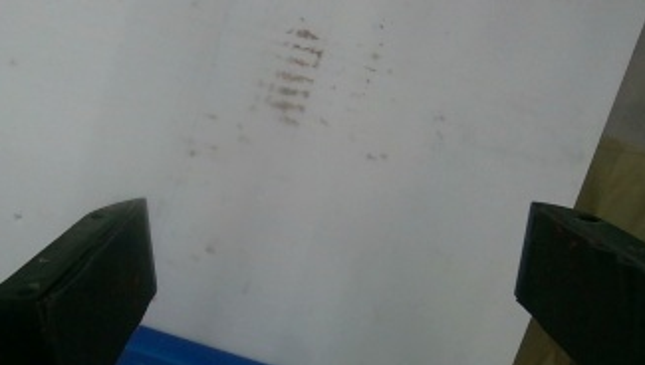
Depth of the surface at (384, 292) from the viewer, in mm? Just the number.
342
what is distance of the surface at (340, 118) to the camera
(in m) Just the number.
0.334
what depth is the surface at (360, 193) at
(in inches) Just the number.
13.3
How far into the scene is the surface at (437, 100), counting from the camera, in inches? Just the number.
13.3
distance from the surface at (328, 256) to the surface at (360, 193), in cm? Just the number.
5.5
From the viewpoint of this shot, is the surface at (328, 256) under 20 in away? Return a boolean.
true
